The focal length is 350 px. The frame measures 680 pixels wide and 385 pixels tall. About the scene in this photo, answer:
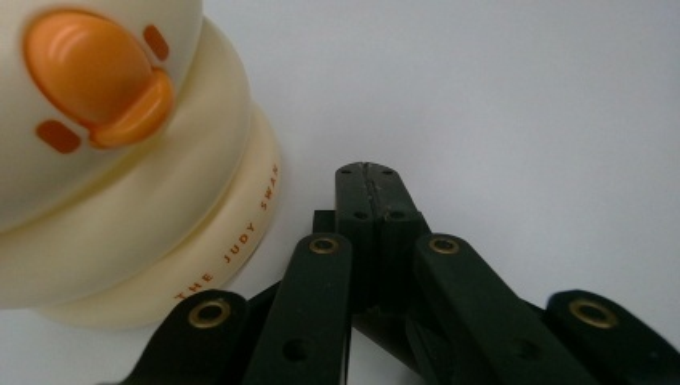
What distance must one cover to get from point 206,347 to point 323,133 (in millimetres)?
111

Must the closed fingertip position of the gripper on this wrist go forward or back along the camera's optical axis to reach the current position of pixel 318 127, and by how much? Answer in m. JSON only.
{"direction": "forward", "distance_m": 0.042}

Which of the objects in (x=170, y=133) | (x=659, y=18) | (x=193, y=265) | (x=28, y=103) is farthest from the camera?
(x=659, y=18)

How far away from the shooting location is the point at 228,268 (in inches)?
4.36

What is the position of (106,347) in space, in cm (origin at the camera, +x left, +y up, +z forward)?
(8.0, -5.3, 11.8)

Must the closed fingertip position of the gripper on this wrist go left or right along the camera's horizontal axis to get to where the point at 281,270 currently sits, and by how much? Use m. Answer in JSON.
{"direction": "left", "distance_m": 0.031}

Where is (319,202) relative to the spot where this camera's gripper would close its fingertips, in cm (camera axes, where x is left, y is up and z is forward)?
(1.8, -0.2, 2.3)

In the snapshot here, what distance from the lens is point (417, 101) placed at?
0.504 ft

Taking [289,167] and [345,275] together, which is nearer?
[345,275]

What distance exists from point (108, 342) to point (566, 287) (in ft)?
0.501

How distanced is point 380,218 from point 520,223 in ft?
0.217

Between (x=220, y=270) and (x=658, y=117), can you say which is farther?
(x=658, y=117)

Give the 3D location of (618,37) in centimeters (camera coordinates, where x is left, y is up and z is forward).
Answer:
(-12.7, 7.1, 15.8)

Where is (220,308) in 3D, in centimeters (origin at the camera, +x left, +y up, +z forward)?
(2.1, -2.1, 6.2)

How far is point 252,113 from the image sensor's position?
126mm

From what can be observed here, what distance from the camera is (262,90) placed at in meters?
0.169

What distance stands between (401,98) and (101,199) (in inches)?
4.82

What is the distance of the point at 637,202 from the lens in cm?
11.9

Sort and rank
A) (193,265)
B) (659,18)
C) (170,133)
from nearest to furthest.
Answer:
1. (170,133)
2. (193,265)
3. (659,18)

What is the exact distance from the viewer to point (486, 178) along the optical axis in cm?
13.1

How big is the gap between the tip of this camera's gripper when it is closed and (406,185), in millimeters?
28

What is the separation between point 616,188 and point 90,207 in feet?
0.517

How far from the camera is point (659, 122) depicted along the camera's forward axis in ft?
0.438

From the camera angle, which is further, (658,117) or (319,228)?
(658,117)

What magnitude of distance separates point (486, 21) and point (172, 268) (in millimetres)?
179

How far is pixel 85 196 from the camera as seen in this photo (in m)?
0.069

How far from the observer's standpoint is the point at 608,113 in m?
0.139
